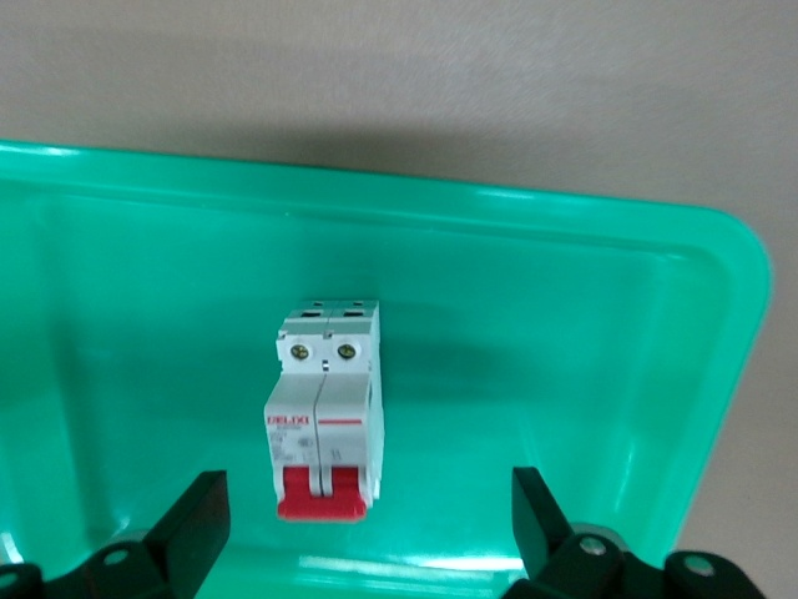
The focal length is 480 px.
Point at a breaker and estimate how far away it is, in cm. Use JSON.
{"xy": [324, 412], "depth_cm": 16.5}
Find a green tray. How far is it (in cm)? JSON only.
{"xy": [599, 337], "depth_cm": 21.9}
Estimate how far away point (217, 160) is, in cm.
17.6
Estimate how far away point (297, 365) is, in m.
0.181
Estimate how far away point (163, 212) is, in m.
0.206
